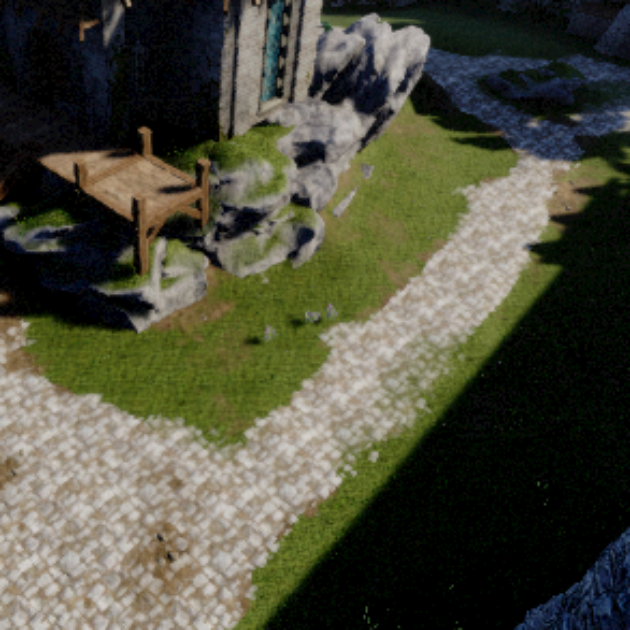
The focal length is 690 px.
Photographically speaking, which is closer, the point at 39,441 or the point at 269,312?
the point at 39,441

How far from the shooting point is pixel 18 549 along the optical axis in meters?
17.6

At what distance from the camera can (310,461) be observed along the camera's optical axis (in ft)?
69.5

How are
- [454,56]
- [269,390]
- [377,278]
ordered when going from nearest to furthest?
[269,390]
[377,278]
[454,56]

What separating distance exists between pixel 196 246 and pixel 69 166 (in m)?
5.49

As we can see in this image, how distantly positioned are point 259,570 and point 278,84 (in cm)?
1803

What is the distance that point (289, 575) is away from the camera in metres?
18.7

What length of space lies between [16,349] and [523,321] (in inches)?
713

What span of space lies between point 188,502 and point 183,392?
3.82m

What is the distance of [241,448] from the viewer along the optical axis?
21050 mm

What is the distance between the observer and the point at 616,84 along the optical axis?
43.3 metres

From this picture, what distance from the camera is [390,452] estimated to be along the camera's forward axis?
21.9 m

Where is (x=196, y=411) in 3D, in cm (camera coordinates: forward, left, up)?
(2169, 377, -299)

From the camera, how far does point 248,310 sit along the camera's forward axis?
82.8 feet

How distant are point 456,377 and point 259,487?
317 inches

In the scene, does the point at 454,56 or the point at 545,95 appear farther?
the point at 454,56

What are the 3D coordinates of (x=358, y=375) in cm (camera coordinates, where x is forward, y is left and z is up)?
(2393, -124, -190)

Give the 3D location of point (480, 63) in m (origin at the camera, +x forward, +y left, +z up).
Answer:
(43.30, -9.83, 15.44)

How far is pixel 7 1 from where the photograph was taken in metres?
22.9

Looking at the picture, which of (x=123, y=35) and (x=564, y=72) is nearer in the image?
(x=123, y=35)

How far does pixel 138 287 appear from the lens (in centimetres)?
2296

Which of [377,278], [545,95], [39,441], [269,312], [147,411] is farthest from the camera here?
[545,95]

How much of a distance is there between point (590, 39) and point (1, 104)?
39.6m
